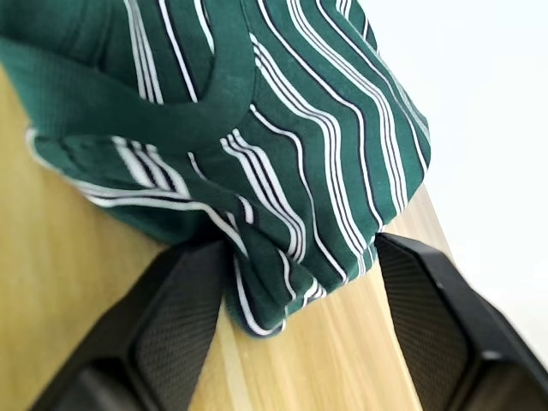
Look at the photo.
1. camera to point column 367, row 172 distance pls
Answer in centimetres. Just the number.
15
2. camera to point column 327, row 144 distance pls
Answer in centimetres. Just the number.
13
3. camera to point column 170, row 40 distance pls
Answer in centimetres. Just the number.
10
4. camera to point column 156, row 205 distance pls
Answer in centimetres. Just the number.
8
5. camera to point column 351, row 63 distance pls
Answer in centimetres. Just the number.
16
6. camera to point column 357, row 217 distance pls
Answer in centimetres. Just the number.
14
